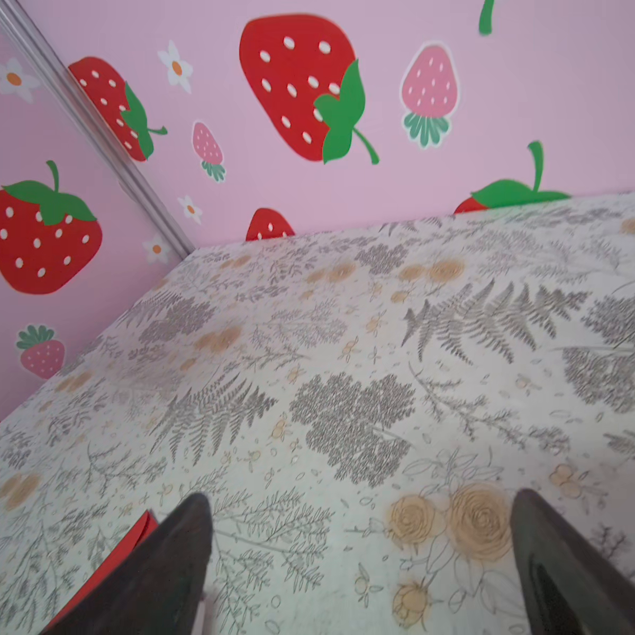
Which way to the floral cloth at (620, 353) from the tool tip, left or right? right
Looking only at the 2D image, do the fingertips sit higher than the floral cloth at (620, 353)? No.
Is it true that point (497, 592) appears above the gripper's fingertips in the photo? No.
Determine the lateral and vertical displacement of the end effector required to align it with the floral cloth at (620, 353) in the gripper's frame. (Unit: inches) Go 7.0in right and 1.8in down.
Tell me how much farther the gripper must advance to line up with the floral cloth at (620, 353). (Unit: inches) Roughly 5.7in ahead of the tips.
